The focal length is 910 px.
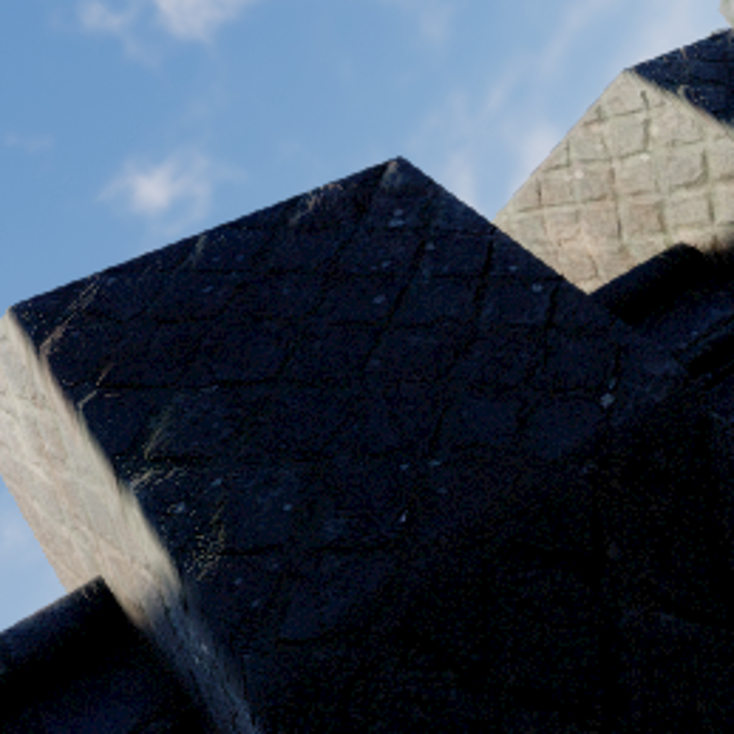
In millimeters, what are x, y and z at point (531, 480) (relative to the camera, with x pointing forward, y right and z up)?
(2085, 367, -240)

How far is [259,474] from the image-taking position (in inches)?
79.7

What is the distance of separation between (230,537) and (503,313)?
96 centimetres

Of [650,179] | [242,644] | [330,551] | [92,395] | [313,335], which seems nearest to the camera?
[242,644]

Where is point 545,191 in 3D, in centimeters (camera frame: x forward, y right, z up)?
(410, 82, 82)

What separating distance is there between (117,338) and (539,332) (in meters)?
1.08

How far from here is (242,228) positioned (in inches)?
102

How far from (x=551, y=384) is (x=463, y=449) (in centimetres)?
32

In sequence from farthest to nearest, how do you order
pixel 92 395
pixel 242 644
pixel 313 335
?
pixel 313 335, pixel 92 395, pixel 242 644

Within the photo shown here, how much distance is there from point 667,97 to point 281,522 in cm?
238

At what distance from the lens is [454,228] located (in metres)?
2.66

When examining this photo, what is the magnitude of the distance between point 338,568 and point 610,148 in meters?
2.47

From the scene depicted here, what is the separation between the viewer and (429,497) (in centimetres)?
202

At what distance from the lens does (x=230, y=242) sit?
2533 mm

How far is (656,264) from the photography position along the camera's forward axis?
349 cm

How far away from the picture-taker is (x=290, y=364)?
2.25 metres

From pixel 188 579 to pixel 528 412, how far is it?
0.87 meters

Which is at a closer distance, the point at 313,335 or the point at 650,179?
the point at 313,335

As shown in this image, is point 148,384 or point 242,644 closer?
point 242,644

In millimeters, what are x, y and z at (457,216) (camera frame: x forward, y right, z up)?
(2703, 274, 462)

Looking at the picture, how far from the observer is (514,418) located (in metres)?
2.19

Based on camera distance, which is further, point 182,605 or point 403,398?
point 403,398

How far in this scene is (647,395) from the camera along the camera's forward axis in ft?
7.50
